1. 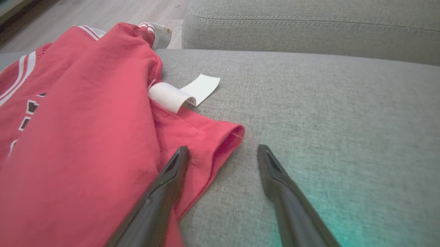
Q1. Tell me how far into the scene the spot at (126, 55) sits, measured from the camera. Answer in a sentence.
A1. In this image, the depth of the spot at (126, 55) is roughly 0.19 metres.

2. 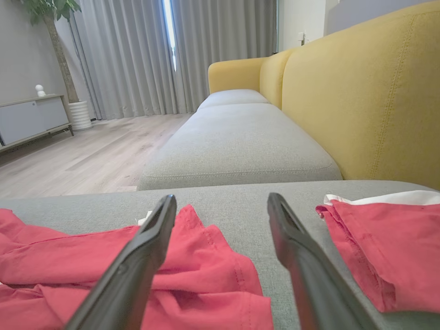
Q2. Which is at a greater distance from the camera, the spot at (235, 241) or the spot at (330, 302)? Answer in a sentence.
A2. Of the spot at (235, 241) and the spot at (330, 302), the one farther from the camera is the spot at (235, 241).

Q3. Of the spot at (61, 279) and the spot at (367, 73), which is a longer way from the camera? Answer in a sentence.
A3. When the spot at (61, 279) and the spot at (367, 73) are compared by camera distance, the farther is the spot at (367, 73).

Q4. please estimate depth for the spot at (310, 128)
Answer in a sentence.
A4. The distance from the camera to the spot at (310, 128) is 0.92 metres.

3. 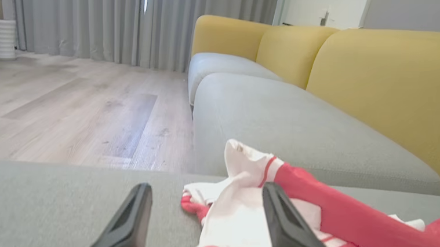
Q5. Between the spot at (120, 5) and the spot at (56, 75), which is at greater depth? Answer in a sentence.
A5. When the spot at (120, 5) and the spot at (56, 75) are compared by camera distance, the farther is the spot at (120, 5).

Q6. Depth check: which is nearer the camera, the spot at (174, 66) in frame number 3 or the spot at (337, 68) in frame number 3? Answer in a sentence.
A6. Measured from the camera, the closer of the spot at (174, 66) in frame number 3 and the spot at (337, 68) in frame number 3 is the spot at (337, 68) in frame number 3.

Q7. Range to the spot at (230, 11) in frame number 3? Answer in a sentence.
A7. The scene depth at the spot at (230, 11) in frame number 3 is 3.52 metres.

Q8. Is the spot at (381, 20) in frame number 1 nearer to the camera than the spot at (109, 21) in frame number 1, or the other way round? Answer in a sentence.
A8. Out of the spot at (109, 21) in frame number 1 and the spot at (381, 20) in frame number 1, closest to the camera is the spot at (381, 20) in frame number 1.

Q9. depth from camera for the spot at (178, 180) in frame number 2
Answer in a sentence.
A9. The scene depth at the spot at (178, 180) in frame number 2 is 0.59 metres.

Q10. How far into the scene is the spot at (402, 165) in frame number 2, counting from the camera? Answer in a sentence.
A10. Looking through the camera, the spot at (402, 165) in frame number 2 is about 0.50 metres away.

